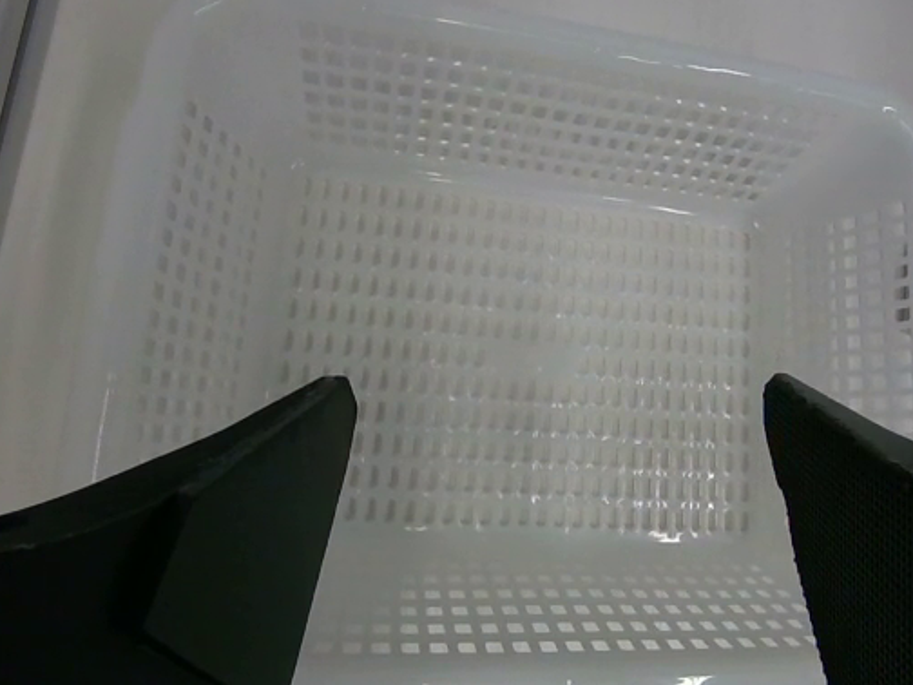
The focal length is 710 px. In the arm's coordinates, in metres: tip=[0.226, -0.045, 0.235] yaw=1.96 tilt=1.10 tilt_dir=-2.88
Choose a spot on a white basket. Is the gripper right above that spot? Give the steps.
White basket: pixel (212, 13)
Spot straight below the gripper: (449, 429)
Gap right in the picture ≈ -0.105 m
Gap up in the picture ≈ 0.150 m
Picture right, in the arm's axes = (cos(yaw), sin(yaw)) = (cos(1.96), sin(1.96)) = (-0.379, 0.925)
Picture up, in the arm's axes = (-sin(yaw), cos(yaw)) = (-0.925, -0.379)
Move = gap right × picture right + gap up × picture up = -0.105 × (-0.379, 0.925) + 0.150 × (-0.925, -0.379) = (-0.099, -0.154) m
New position = tip + move = (0.226, -0.045) + (-0.099, -0.154) = (0.127, -0.199) m
Length of the move = √((-0.099)² + (-0.154)²) = 0.183 m
Lined up (within 0.02 m)? 0.183 ≥ 0.02, so no
